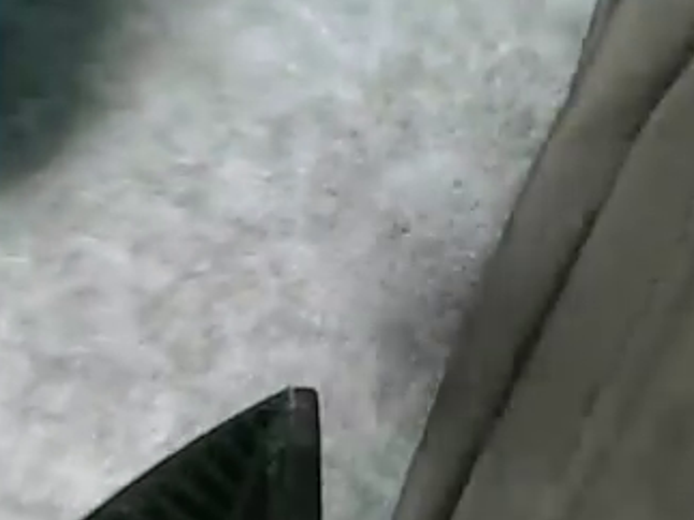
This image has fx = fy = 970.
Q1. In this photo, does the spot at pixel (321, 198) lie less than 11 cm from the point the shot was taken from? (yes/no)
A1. No.

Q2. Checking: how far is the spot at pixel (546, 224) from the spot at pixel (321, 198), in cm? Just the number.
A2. 3.1

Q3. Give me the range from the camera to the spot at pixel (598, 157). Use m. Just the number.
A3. 0.130

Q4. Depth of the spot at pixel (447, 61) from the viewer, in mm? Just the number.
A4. 129

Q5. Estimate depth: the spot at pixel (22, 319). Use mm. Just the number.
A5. 144

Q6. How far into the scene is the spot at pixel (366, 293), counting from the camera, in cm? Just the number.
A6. 14.2

